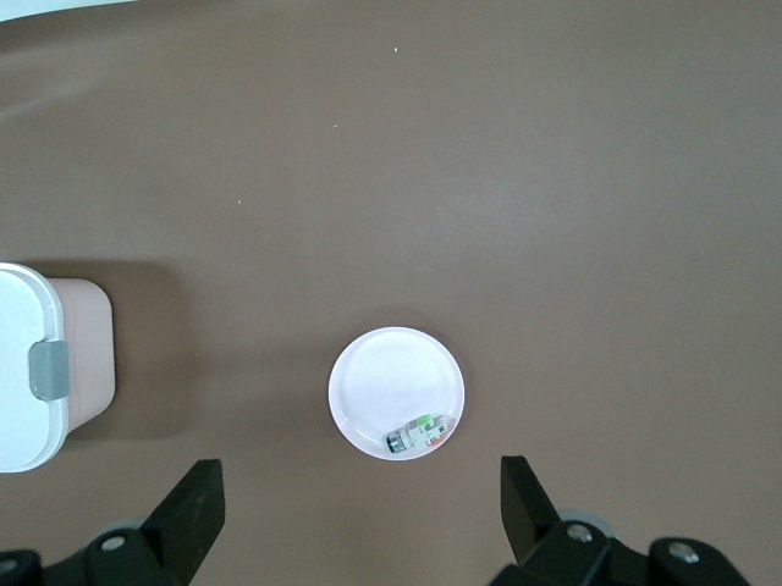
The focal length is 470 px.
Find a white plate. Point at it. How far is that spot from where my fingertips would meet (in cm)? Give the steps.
Where the fingertips would meet: at (362, 466), depth ≈ 16.4 cm
White plate: at (379, 385), depth ≈ 65.1 cm
Forward = object depth - fingertip depth = 65.1 - 16.4 = 48.7 cm
Right of the fingertips ≈ -0.9 cm
Down from the fingertips ≈ 6.4 cm
Distance = sqrt(forward^2 + right^2 + down^2) = sqrt(48.7^2 + (-0.9)^2 + 6.4^2) = 49.1 cm
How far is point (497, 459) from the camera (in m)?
0.655
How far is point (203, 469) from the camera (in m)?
0.138
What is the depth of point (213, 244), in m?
0.657
